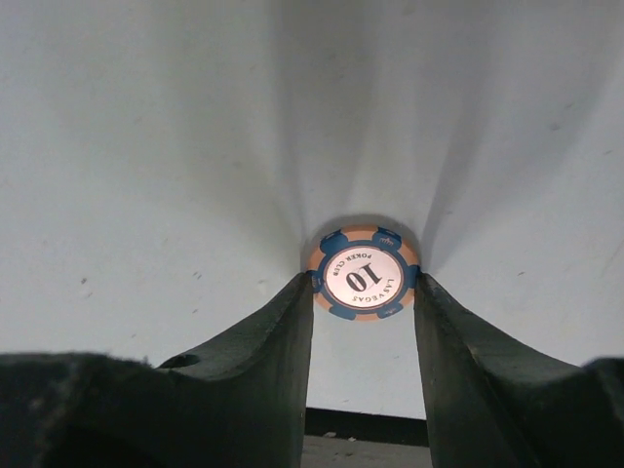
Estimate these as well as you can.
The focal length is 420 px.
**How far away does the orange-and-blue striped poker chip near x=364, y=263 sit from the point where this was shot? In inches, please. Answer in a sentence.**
The camera sees the orange-and-blue striped poker chip near x=364, y=263 at a depth of 5.6 in.

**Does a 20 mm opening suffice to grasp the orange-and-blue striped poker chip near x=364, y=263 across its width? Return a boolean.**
False

